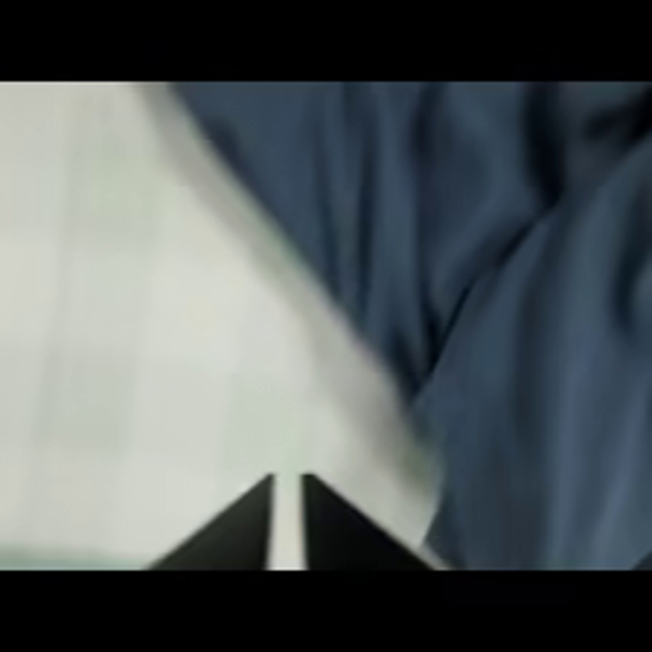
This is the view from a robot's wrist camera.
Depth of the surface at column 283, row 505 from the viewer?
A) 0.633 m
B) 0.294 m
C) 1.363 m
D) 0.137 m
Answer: B)
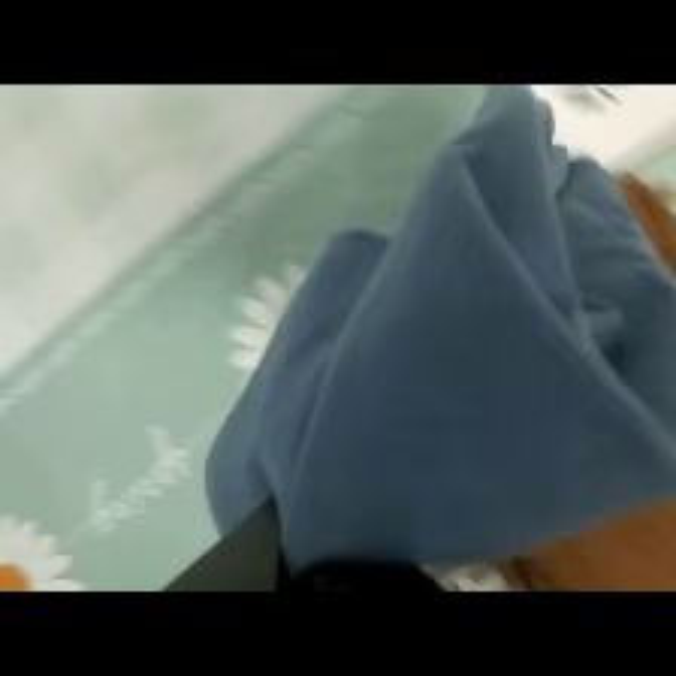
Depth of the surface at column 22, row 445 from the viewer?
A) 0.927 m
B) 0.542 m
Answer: B)
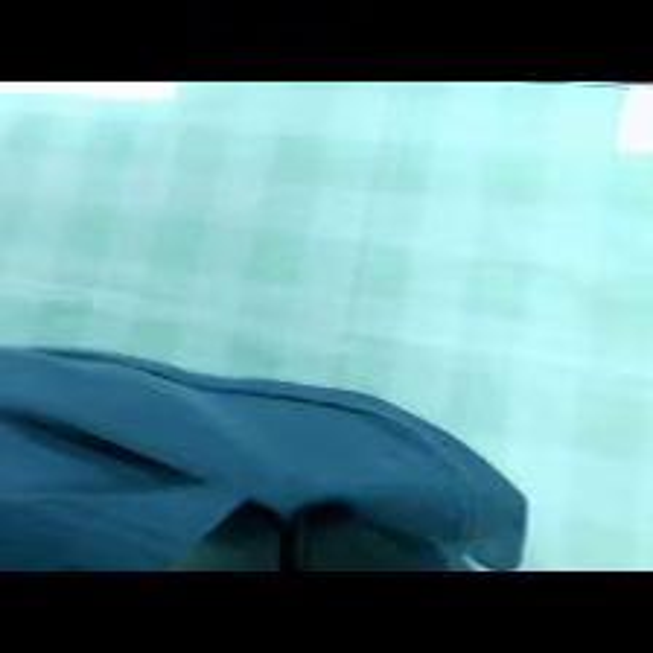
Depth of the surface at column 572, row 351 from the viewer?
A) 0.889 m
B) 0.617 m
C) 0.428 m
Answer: C)
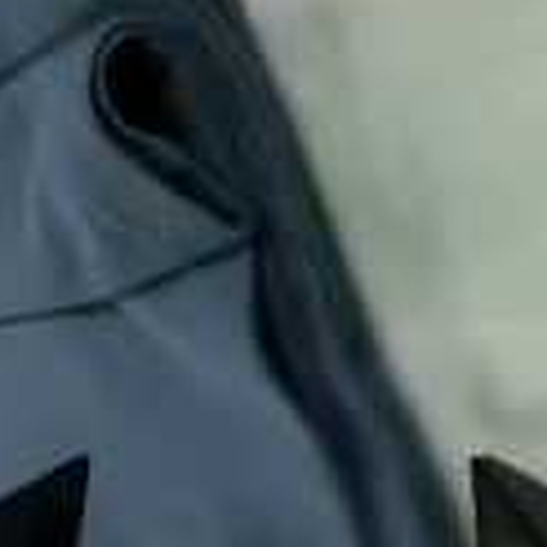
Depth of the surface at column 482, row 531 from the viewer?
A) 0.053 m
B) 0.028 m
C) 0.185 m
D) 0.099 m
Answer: C)
